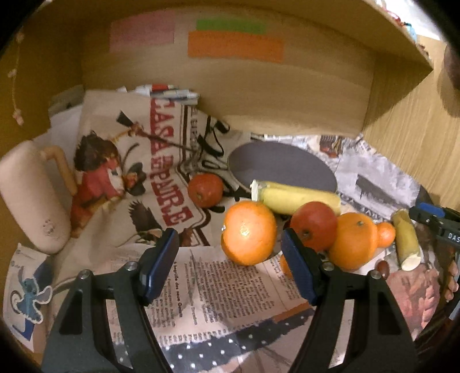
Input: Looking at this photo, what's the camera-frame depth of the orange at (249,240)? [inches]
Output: 5.5 inches
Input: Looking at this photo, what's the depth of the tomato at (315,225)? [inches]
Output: 5.5 inches
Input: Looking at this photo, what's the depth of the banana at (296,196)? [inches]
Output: 7.0 inches
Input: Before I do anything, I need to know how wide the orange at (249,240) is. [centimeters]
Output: 4.7 centimeters
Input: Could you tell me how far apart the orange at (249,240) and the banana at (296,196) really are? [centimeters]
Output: 7.5 centimeters
